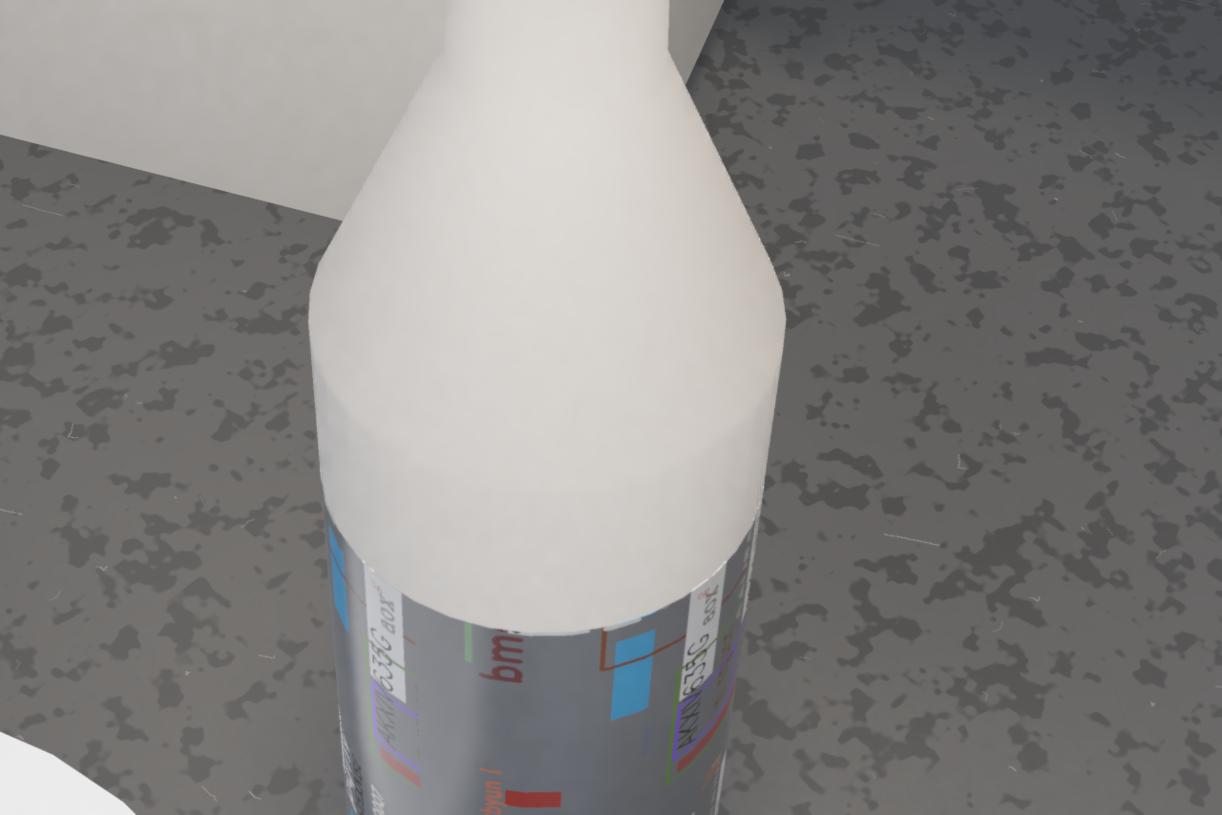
Q: How big is the depth gap between pixel (188, 338) and pixel (485, 306)?
a. 57 cm b. 28 cm
A: b
Q: Work out how far pixel (767, 282) is from the camera's viewpoint.
a. 36 cm b. 101 cm c. 60 cm d. 22 cm
A: a
Q: From the camera, how far is pixel (733, 461)?
a. 16 cm b. 79 cm c. 173 cm d. 36 cm
A: d
Q: Pixel (408, 71) — depth?
a. 60 cm b. 99 cm
A: a
Q: Say the depth of pixel (557, 452).
a. 16 cm b. 34 cm c. 8 cm
A: b
Q: Camera-to-pixel (487, 299) range?
a. 53 cm b. 33 cm c. 86 cm d. 139 cm
A: b
